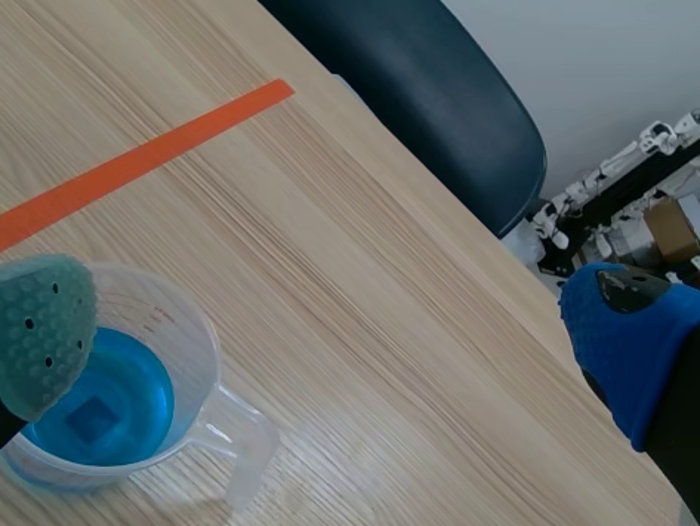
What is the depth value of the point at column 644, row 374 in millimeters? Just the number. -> 91
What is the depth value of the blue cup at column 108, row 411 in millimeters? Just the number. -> 297
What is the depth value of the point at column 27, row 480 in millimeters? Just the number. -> 281
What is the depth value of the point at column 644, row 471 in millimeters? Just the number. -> 512
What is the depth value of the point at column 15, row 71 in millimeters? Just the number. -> 390
